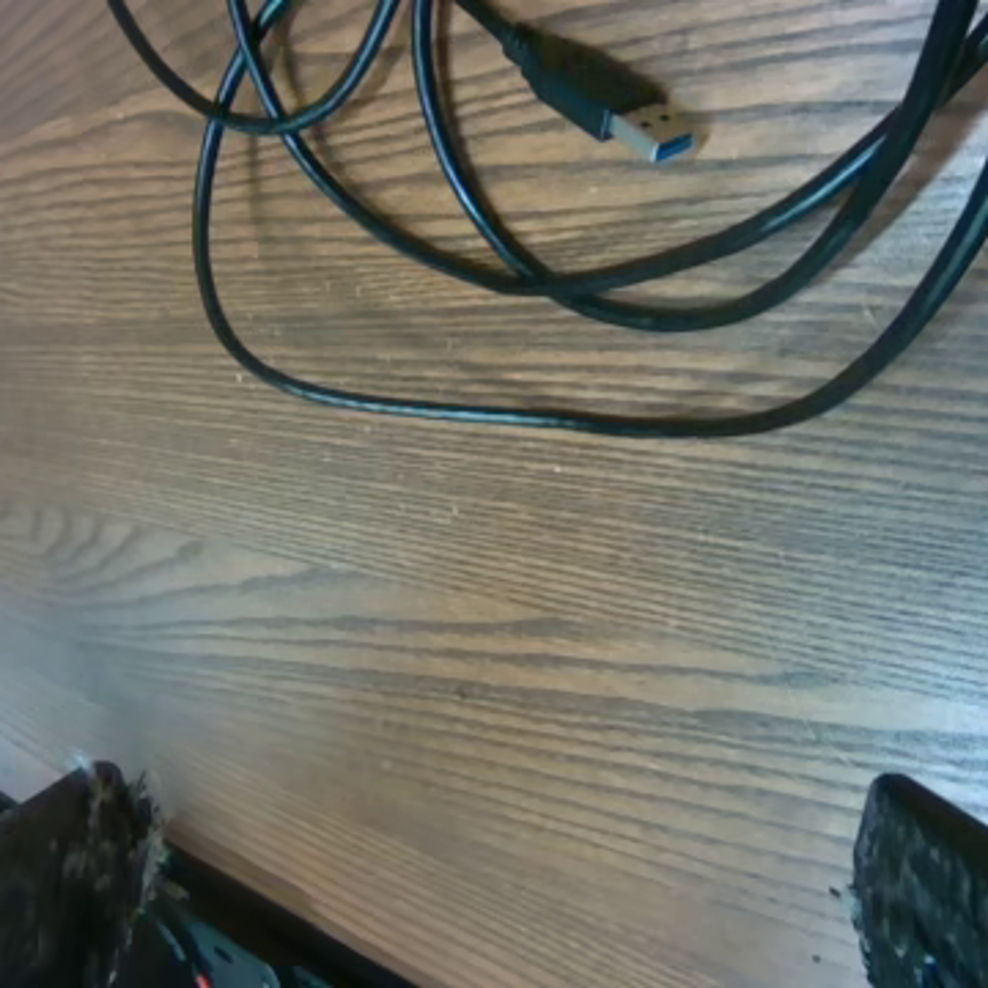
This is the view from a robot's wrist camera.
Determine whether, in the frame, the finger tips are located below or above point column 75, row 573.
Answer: Below
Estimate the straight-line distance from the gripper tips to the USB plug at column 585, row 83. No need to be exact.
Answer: About 16 cm
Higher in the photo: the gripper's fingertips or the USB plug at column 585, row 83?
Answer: The USB plug at column 585, row 83
